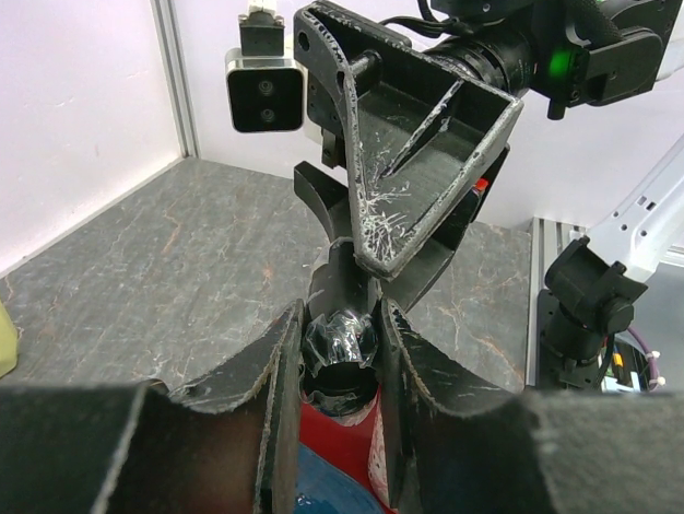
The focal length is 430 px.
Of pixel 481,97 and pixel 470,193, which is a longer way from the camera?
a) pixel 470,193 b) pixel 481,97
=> a) pixel 470,193
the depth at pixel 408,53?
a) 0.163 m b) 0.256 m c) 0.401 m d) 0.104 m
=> a) 0.163 m
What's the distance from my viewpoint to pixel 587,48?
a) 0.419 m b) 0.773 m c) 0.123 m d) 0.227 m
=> d) 0.227 m
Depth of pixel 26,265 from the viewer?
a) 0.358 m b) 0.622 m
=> b) 0.622 m
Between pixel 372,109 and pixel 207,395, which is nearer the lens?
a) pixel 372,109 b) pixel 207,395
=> b) pixel 207,395
